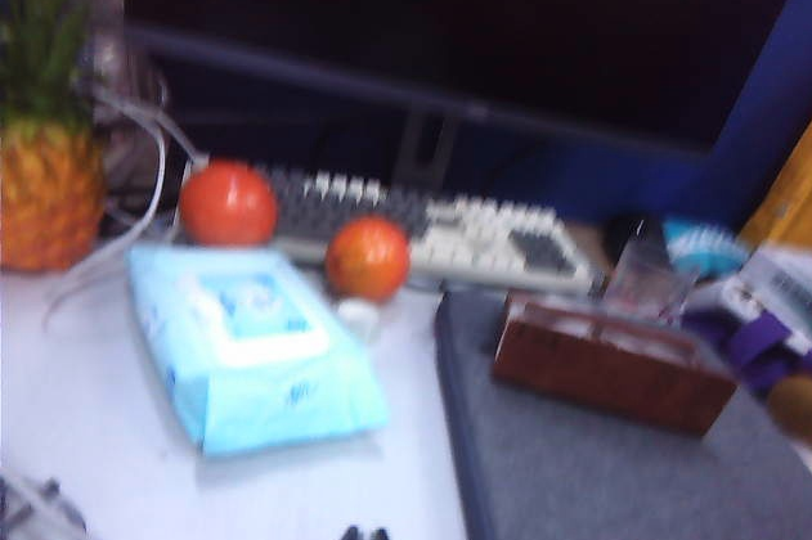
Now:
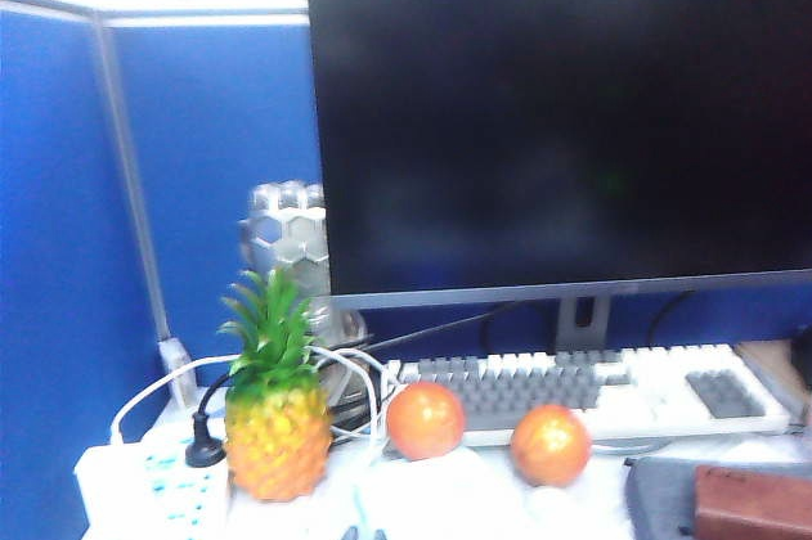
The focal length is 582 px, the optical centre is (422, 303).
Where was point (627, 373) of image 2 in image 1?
[458, 218]
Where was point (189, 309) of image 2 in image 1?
out of view
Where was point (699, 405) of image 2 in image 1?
[517, 259]
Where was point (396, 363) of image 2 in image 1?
[207, 155]
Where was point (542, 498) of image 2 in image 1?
[351, 309]
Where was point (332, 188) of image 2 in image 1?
out of view
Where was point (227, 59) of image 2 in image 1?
out of view
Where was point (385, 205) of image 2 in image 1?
out of view
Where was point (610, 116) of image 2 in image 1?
out of view
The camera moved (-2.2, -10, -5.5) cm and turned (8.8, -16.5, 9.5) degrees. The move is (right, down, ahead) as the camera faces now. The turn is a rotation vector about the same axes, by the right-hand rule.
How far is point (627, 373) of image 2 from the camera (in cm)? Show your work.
Same point in image 1: (458, 218)
Lens distortion: small
With the camera's turn undone = (458, 218) rotated by (-8.8, 16.5, -9.5) degrees = (624, 286)
Parallax in y = 286 − 373 = -87 px
Pixels from centre = 286 − 303 = -17 px
Depth = (focal length × move down − pixels from centre × move ahead) / parallax = (582 × (-10) − (-17) × (-5.5)) / (-87) = (-5820 − 93.5) / (-87) = -5913.5 / (-87) = 68.0 cm
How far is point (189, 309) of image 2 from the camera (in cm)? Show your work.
Same point in image 1: out of view, so can't triangulate
Depth ≈ 70.0 cm
